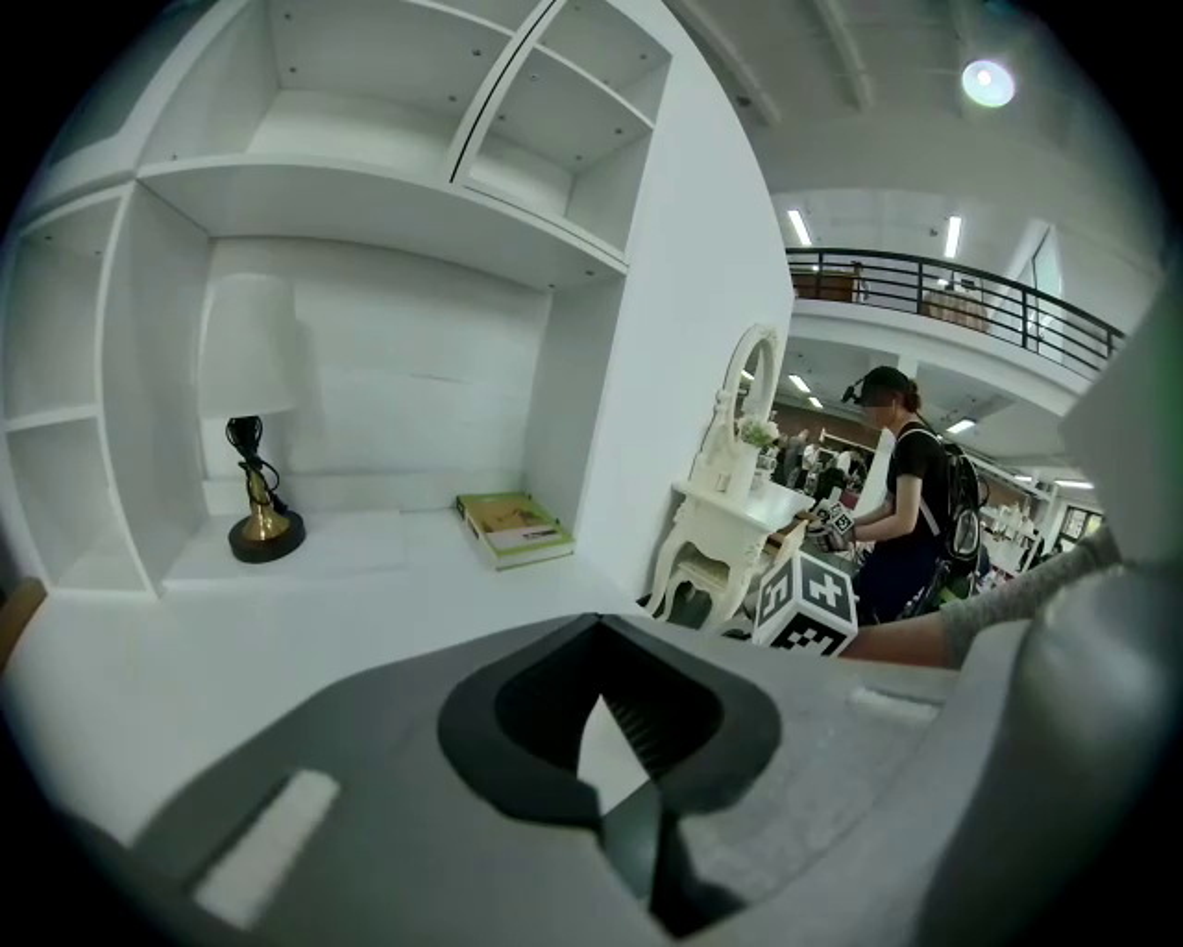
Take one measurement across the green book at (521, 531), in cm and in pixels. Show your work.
Real size ~ 18.1 cm
Edge pixels: (470, 531), (566, 531)
Size in the image = 566 - 470 = 96 px
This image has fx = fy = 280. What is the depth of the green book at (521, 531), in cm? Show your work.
Depth = focal length * real size / size in the image = 280 * 18.1 / 96 = 52.8 cm
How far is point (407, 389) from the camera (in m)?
0.466
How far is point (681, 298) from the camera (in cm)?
82.0
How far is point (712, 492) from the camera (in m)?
1.140
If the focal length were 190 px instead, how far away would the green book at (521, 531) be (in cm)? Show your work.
Depth = focal length * real size / size in the image = 190 * 18.1 / 96 = 35.8 cm
